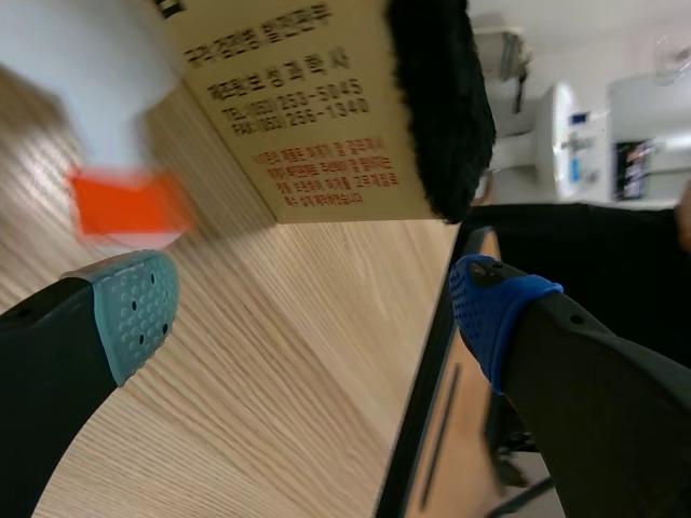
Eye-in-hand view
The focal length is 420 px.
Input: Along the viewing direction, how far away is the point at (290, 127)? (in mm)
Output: Approximately 183 millimetres
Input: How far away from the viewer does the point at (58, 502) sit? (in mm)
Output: Approximately 156 millimetres
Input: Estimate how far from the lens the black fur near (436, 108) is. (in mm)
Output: Approximately 158 millimetres
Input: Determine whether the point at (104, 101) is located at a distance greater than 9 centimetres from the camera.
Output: Yes
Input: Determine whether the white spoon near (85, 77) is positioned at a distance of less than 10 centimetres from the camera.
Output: No
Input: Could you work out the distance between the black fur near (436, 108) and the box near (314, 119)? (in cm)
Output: Approximately 5.0 centimetres
